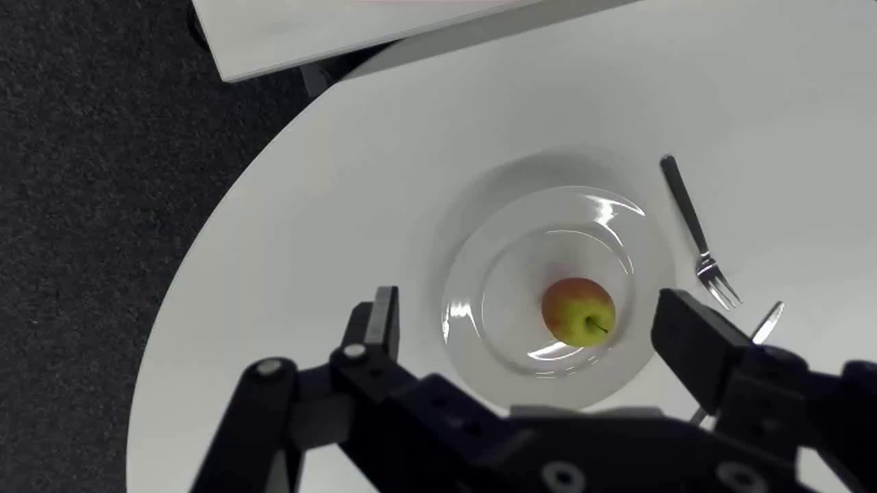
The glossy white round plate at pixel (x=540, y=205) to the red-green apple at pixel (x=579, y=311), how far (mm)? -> about 108 mm
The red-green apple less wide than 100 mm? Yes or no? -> yes
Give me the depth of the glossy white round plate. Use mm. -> about 458 mm
